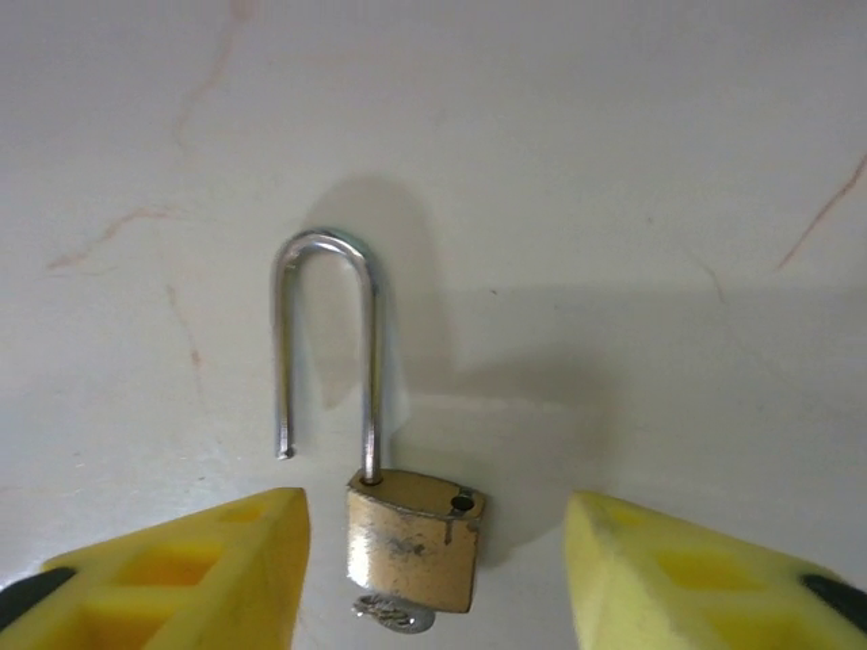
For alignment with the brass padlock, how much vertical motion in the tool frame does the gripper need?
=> 1.3 cm down
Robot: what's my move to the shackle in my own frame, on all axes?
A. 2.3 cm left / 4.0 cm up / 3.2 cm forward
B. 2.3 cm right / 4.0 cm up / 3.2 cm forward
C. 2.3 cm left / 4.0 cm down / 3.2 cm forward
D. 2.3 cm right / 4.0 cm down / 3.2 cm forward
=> A.
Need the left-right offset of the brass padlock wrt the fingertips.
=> 0.5 cm left
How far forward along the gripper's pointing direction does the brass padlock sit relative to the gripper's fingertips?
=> 1.0 cm
